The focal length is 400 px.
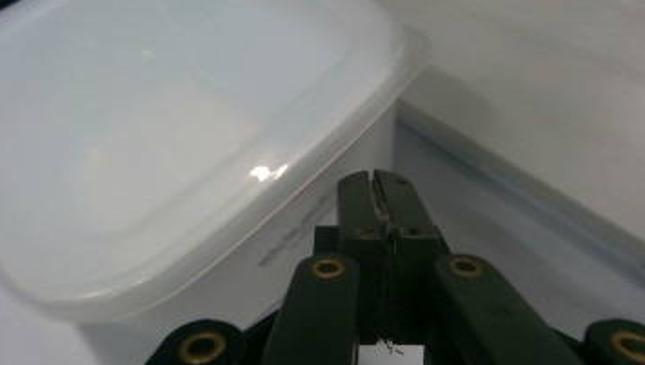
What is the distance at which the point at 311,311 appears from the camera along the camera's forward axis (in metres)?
0.060

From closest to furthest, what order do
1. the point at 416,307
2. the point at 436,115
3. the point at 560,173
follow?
the point at 416,307, the point at 560,173, the point at 436,115

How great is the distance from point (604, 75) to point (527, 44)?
0.031 meters

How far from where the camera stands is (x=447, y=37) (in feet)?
0.550

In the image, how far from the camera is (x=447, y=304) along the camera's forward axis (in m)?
0.063

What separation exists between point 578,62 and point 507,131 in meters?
0.047

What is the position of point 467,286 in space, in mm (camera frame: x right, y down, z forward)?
(24, 17, 65)

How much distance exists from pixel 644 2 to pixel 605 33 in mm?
28

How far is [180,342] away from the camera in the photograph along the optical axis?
5.8cm

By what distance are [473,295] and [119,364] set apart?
12.2cm

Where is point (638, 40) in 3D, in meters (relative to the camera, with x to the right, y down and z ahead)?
(0.127, -0.057, 0.152)

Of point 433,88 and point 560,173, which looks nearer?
point 560,173

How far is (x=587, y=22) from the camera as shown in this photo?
0.161 m

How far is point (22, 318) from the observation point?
14.5 cm

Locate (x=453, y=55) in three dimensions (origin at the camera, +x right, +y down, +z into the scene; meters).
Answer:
(0.055, -0.053, 0.162)

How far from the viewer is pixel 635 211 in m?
0.116

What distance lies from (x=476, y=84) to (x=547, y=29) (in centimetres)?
4.5

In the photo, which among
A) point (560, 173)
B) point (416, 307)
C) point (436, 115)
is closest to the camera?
point (416, 307)

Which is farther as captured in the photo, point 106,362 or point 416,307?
point 106,362

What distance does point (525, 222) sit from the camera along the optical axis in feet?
0.448

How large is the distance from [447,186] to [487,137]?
0.023 meters

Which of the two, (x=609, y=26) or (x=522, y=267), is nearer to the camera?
(x=522, y=267)

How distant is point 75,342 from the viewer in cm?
13.8
